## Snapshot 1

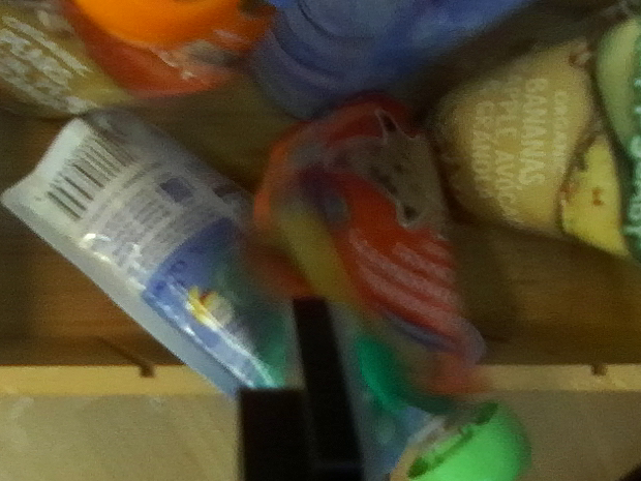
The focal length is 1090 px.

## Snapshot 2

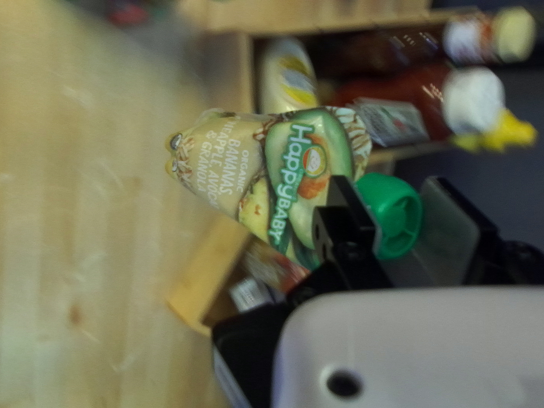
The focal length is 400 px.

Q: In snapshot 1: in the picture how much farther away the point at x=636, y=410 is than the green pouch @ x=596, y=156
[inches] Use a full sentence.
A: Along the viewing axis, the point at x=636, y=410 lies beyond the green pouch @ x=596, y=156 by 5.7 in.
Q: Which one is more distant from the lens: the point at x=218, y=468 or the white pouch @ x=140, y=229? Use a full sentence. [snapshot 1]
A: Comparing the white pouch @ x=140, y=229 and the point at x=218, y=468, the more distant object is the point at x=218, y=468.
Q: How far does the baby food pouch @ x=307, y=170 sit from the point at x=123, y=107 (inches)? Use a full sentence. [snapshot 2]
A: The Euclidean distance from the point at x=123, y=107 to the baby food pouch @ x=307, y=170 measures 8.9 in.
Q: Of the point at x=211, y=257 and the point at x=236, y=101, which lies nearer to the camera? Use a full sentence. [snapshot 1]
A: Between the point at x=211, y=257 and the point at x=236, y=101, the one that comes first in depth is the point at x=211, y=257.
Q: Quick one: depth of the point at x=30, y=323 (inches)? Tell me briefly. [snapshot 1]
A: The point at x=30, y=323 sits 13.0 in from the camera.
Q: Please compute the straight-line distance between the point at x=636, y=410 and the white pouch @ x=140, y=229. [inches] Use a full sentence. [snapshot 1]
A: The direct distance between the point at x=636, y=410 and the white pouch @ x=140, y=229 works out to 9.5 in.
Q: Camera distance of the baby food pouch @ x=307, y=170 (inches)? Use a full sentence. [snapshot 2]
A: The camera depth at the baby food pouch @ x=307, y=170 is 7.4 in.
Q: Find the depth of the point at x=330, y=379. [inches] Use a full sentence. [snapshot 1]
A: The distance between the lens and the point at x=330, y=379 is 4.8 in.
